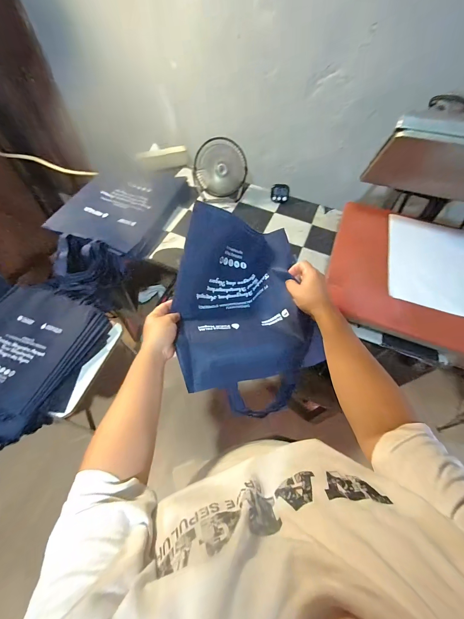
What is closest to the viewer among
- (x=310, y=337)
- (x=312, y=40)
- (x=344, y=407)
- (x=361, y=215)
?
(x=344, y=407)

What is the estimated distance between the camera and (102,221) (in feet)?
2.760

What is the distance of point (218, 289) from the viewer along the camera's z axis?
0.578 meters

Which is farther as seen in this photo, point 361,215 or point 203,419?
point 203,419

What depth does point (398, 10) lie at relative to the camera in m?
0.636

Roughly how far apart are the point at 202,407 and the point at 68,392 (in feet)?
1.887

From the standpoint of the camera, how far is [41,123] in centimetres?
114.6

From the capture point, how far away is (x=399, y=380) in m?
0.764

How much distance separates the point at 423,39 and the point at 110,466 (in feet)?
3.574

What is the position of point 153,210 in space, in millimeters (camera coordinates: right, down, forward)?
(-275, -346, 904)

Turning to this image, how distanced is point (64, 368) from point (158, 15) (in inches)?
46.91

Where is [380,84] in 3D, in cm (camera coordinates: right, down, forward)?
(42.6, -64.4, 74.3)

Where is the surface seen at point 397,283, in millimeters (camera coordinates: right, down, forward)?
(452, -71, 709)

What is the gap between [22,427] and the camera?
83.7 centimetres

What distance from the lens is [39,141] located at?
3.995 ft

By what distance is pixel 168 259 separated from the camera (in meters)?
0.819

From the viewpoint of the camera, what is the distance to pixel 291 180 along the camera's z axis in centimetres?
104.6

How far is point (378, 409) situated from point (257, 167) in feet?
3.302

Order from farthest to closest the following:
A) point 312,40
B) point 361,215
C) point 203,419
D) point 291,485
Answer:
point 203,419
point 312,40
point 361,215
point 291,485

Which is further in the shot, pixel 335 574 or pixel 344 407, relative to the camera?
pixel 344 407

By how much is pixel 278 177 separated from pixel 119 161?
2.146 feet

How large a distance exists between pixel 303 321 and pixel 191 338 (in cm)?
21.2

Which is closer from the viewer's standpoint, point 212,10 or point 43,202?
point 212,10
